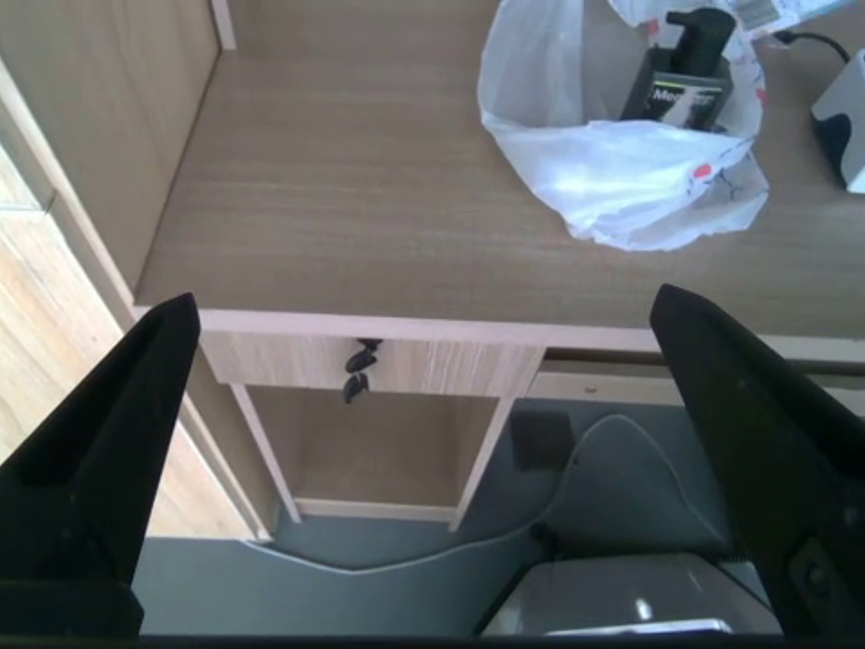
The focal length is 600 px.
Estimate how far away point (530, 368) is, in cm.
51.7
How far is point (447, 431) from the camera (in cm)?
104.6
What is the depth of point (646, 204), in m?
0.44
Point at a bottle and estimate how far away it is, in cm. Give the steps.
Pixel: (682, 89)
Edge pixels: (644, 61), (728, 72)
Span in pixels = √((728 − 644)² + (72 − 61)²) = 85 px
Physical span ≈ 6.1 cm
Depth = focal length × physical span / span in pixels = 600 × 6.1 / 85 = 43.1 cm
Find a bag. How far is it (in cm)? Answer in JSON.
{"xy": [649, 186], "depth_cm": 42.9}
